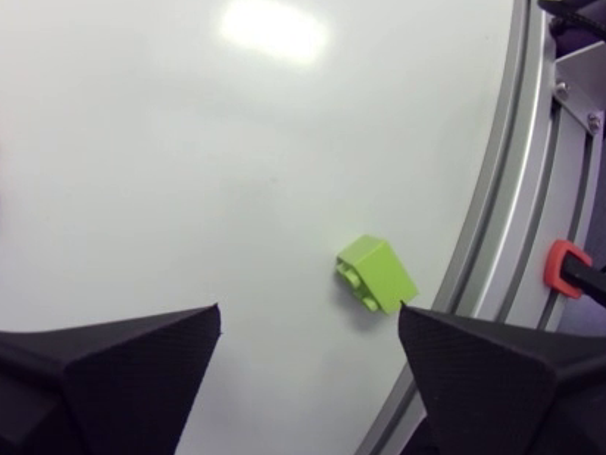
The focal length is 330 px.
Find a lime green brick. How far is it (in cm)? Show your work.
Position in the image: (377, 271)
Edges: (353, 292), (398, 258)
Apparent span = sqrt((398 - 353)^2 + (292 - 258)^2) = 56 px
Real span: about 2.6 cm
Distance from the camera = focal length * real span / apparent span = 330 * 2.6 / 56 = 15.3 cm
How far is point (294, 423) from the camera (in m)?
0.18
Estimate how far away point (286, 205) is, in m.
0.17
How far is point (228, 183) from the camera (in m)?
0.16
